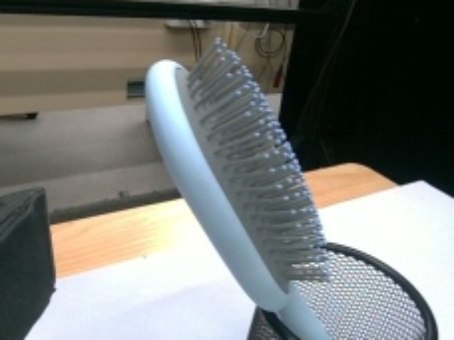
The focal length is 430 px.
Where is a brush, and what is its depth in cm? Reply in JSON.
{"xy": [222, 140], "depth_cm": 15.0}
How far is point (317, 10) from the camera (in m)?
1.29
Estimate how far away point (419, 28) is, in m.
1.34
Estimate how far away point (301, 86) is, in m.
1.44
